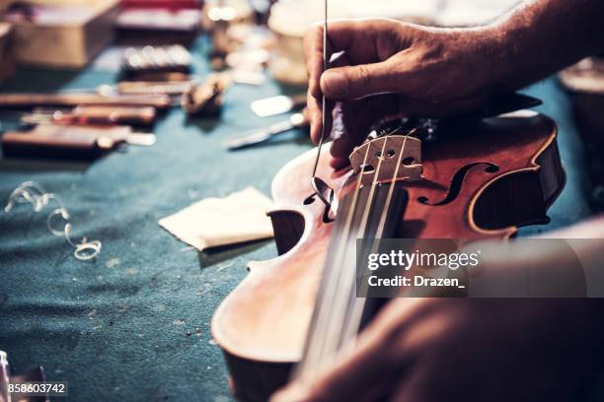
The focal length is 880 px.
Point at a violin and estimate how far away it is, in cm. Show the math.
Pixel: (375, 205)
Endpoints: (218, 344), (547, 116)
Apparent size = sqrt((547 - 218)**2 + (344 - 116)**2) = 400 px
Actual size ~ 20.7 cm
Depth = focal length * actual size / apparent size = 880 * 20.7 / 400 = 45.5 cm
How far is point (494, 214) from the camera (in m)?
0.487
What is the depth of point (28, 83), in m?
0.825
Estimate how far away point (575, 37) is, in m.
0.554
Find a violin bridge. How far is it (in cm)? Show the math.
Pixel: (388, 159)
Endpoints: (350, 163), (420, 156)
Apparent size = sqrt((420 - 350)**2 + (163 - 156)**2) = 70 px
Actual size ~ 4.0 cm
Depth = focal length * actual size / apparent size = 880 * 4.0 / 70 = 50.3 cm
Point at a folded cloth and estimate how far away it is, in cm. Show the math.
Pixel: (222, 220)
Endpoints: (162, 227), (271, 206)
Apparent size = sqrt((271 - 162)**2 + (227 - 206)**2) = 111 px
Actual size ~ 7.5 cm
Depth = focal length * actual size / apparent size = 880 * 7.5 / 111 = 59.5 cm
